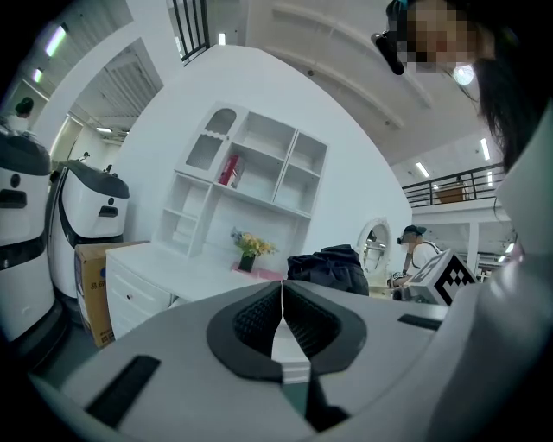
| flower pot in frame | yes |
